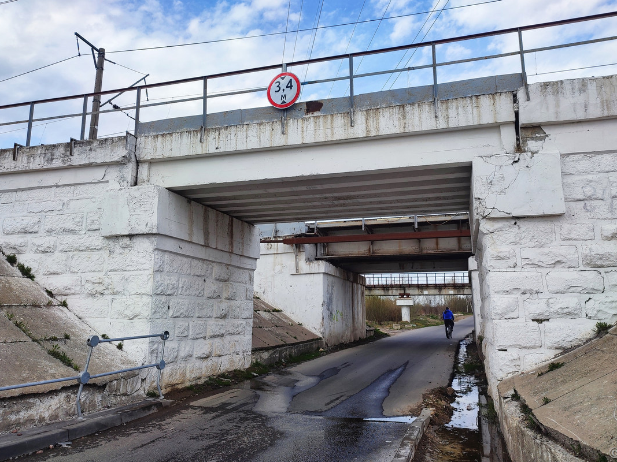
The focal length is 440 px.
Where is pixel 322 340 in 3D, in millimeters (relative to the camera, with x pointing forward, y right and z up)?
(17525, 576, -4337)

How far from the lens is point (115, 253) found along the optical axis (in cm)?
796

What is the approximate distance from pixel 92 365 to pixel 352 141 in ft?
17.3

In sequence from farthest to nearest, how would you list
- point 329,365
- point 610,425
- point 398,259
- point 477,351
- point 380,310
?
point 380,310 → point 398,259 → point 477,351 → point 329,365 → point 610,425

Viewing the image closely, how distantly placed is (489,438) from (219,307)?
583 centimetres

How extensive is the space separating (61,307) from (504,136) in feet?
26.2

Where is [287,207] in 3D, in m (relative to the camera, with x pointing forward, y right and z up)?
(9.77, -0.47, 0.52)

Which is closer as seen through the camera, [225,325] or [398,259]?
[225,325]

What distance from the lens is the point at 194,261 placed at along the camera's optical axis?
8.86 metres

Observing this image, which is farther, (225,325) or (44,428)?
(225,325)

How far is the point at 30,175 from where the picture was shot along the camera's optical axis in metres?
8.76

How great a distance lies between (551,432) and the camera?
336 cm

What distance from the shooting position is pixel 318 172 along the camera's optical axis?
7486 millimetres

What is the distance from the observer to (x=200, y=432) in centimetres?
580

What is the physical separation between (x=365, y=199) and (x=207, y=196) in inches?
125

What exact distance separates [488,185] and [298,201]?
160 inches

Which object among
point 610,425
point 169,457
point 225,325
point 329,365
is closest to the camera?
point 610,425

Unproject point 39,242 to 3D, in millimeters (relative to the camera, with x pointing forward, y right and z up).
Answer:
(8492, -5104, -213)

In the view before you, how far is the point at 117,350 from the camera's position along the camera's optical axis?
7401mm

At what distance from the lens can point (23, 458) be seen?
15.4ft

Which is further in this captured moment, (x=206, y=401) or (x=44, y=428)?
(x=206, y=401)

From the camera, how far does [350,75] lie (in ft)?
24.7

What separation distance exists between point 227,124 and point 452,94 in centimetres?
399
